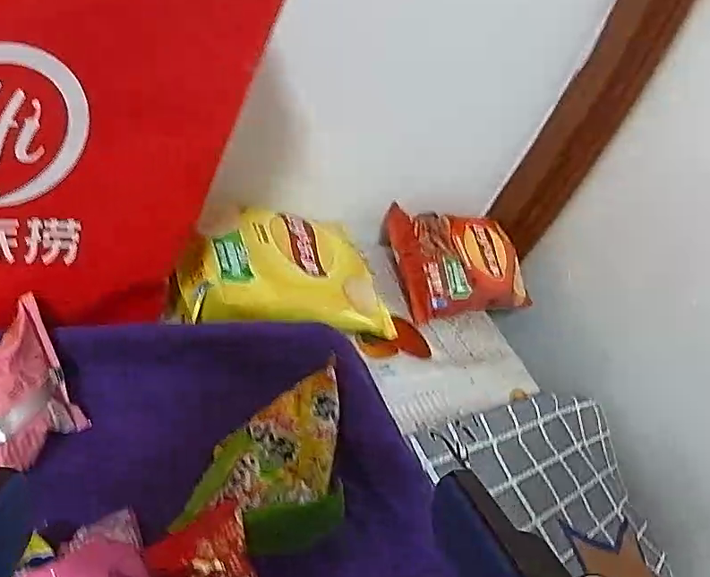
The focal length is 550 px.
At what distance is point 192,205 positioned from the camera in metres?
0.281

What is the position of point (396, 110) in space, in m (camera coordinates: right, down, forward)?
(0.042, -0.160, 0.482)

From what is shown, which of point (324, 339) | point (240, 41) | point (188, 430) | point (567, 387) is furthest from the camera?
point (567, 387)

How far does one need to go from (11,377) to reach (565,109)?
0.612 meters

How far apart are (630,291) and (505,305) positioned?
6.15 inches

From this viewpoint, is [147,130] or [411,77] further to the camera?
[411,77]

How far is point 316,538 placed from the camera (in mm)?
294

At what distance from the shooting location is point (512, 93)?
549 millimetres

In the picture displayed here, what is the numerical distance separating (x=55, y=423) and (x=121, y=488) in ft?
0.169

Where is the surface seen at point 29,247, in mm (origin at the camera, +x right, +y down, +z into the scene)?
(-164, -23, 244)

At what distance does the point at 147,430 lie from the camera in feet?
0.961

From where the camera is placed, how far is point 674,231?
1.774 feet

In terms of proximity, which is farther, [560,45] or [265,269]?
[560,45]

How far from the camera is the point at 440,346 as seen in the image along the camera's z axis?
1.701ft

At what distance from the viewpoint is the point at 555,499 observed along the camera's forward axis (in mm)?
429

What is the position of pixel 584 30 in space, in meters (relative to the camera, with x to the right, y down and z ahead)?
(0.269, -0.283, 0.531)

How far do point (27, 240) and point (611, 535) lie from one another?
51.6cm

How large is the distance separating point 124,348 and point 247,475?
0.106m

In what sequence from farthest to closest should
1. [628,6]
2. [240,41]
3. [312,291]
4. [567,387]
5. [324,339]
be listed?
[567,387] > [628,6] > [312,291] > [324,339] > [240,41]

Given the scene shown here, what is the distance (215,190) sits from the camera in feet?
1.413

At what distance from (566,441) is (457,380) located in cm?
13.5

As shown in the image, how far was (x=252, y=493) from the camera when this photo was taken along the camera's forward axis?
0.832 ft

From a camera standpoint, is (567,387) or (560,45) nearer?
(560,45)
